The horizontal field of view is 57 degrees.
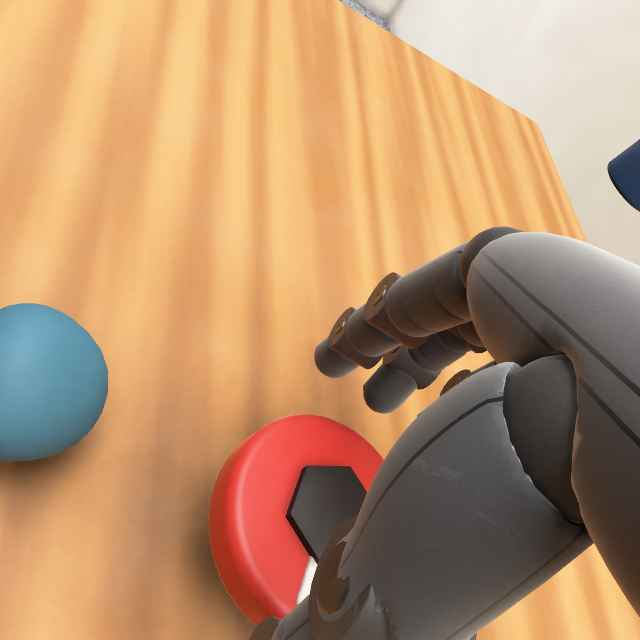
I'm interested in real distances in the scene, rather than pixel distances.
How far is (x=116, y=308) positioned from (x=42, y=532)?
0.080 m

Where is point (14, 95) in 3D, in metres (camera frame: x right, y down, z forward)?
(-0.121, -0.089, 0.234)

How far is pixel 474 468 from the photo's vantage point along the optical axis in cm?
8.4

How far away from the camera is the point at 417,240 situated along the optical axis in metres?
0.347

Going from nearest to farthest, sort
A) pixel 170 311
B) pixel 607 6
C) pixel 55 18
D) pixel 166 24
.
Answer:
pixel 170 311 → pixel 55 18 → pixel 166 24 → pixel 607 6

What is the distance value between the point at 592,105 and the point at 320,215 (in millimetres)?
1427

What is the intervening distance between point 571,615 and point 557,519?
0.226 meters

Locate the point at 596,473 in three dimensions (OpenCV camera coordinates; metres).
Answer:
(0.033, 0.018, 0.070)

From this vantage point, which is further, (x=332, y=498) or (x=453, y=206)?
(x=453, y=206)

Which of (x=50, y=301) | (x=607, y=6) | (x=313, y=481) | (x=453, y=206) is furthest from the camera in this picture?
(x=607, y=6)

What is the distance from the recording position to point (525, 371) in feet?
0.289

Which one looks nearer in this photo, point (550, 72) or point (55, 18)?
point (55, 18)

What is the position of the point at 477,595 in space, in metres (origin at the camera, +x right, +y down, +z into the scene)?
(0.023, 0.041, 0.088)

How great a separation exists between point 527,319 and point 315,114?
0.939 feet

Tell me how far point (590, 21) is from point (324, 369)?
67.02 inches

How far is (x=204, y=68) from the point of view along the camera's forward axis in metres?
0.313

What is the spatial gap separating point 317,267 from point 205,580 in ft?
0.496

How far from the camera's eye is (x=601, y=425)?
0.234 feet

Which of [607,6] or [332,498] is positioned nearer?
[332,498]

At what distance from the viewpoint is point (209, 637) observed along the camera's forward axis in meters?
0.175

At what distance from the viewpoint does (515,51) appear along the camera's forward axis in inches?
68.99

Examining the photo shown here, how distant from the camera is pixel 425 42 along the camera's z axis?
217.9 cm

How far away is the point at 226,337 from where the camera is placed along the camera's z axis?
0.233 m
